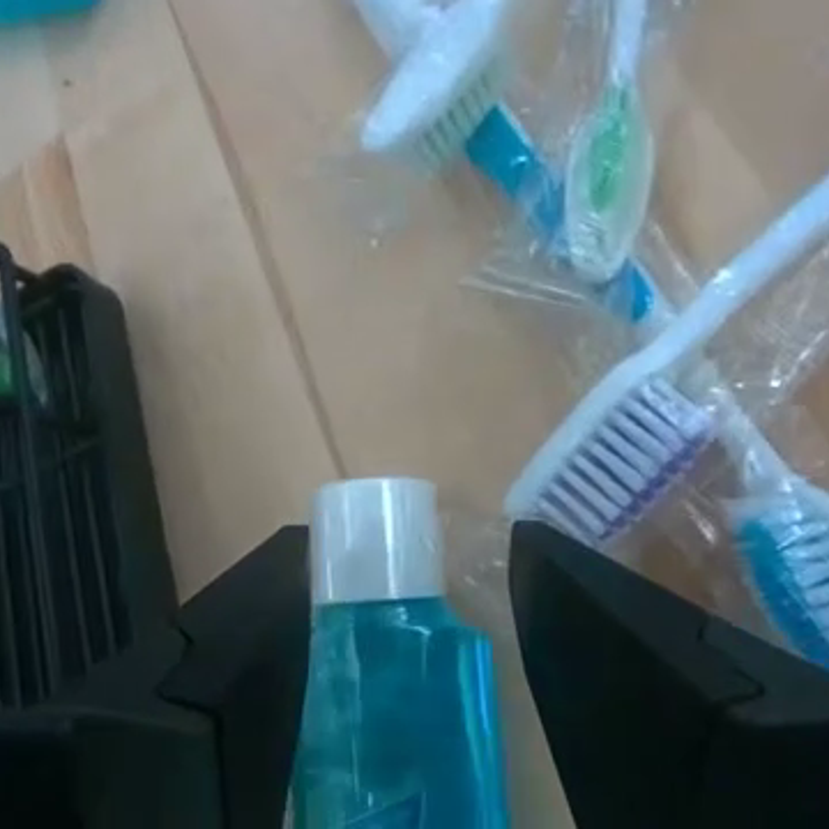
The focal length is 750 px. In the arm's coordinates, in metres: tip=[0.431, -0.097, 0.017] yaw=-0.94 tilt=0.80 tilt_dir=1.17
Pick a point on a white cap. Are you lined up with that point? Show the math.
White cap: at (378, 544)
Going straight down, the gripper lands at: (419, 551)
Error right in the picture ≈ -0.004 m
Error up in the picture ≈ 0.001 m
Picture right, in the arm's axes = (cos(yaw), sin(yaw)) = (cos(-0.94), sin(-0.94)) = (0.590, -0.808)
Picture up, in the arm's axes = (-sin(yaw), cos(yaw)) = (0.808, 0.590)
Move = error right × picture right + error up × picture up = -0.004 × (0.590, -0.808) + 0.001 × (0.808, 0.590) = (-0.002, 0.004) m
Target = tip + move = (0.431, -0.097) + (-0.002, 0.004) = (0.429, -0.093) m
Distance to move = √((-0.002)² + 0.004²) = 0.004 m
Lined up (within 0.02 m)? 0.004 < 0.02, so yes
